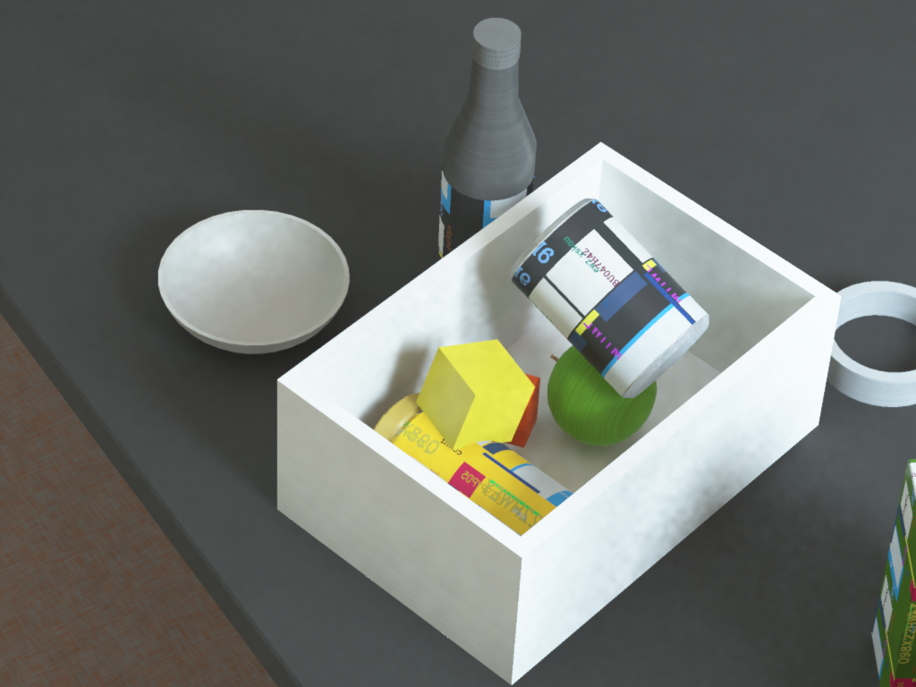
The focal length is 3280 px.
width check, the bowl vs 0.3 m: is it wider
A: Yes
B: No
B
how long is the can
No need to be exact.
0.1 m
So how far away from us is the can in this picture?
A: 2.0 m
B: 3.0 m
A
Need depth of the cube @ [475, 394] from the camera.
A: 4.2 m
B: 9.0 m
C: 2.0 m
C
